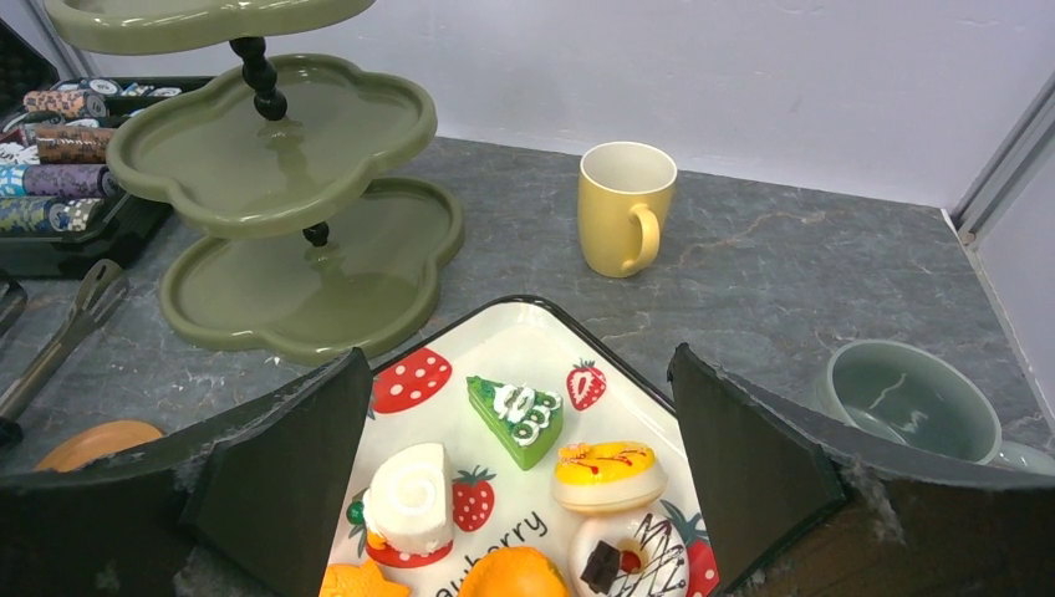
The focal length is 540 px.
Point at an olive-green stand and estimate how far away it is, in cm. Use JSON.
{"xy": [305, 282], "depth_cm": 49.0}
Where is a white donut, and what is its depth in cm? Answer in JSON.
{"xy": [638, 531], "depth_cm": 30.6}
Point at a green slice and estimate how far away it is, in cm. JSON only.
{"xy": [521, 417], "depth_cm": 35.4}
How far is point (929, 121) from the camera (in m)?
0.544
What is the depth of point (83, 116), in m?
0.612
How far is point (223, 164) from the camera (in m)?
0.397
